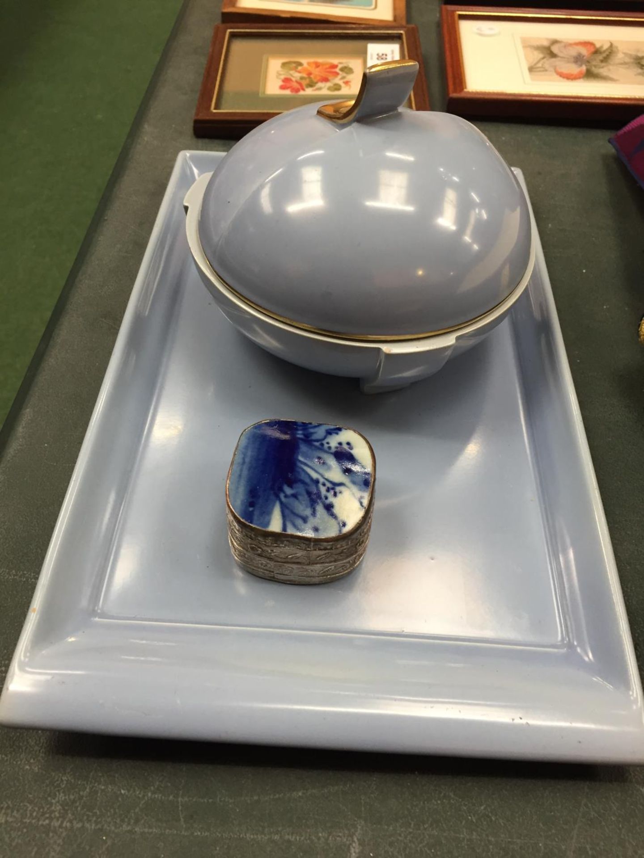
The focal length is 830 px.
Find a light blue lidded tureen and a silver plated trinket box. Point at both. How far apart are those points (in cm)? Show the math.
Light blue lidded tureen: pixel (363, 235), depth ~ 48.1 cm
Silver plated trinket box: pixel (300, 500), depth ~ 48.0 cm
Gap across the image ~ 15.8 cm
Depth gap = 48.1 - 48.0 = 0.1 cm
Straight-line distance = sqrt(gap across the image**2 + depth gap**2) = sqrt(15.8**2 + 0.1**2) = 15.8 cm
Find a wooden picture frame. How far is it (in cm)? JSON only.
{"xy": [290, 33], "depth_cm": 88.6}
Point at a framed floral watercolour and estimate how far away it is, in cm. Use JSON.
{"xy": [293, 69], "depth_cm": 85.9}
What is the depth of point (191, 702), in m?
0.467
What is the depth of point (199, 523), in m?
0.533
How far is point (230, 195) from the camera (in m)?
0.514
